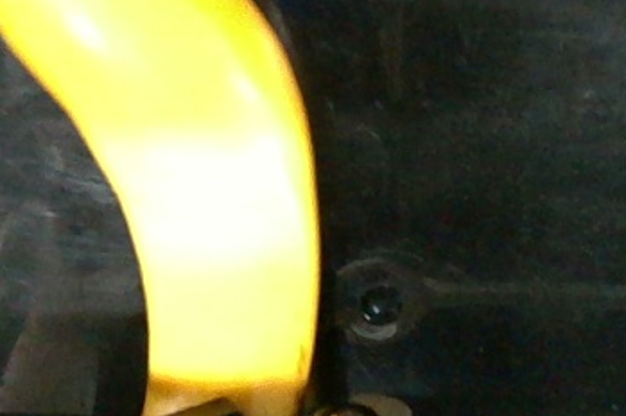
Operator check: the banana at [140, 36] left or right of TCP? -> left
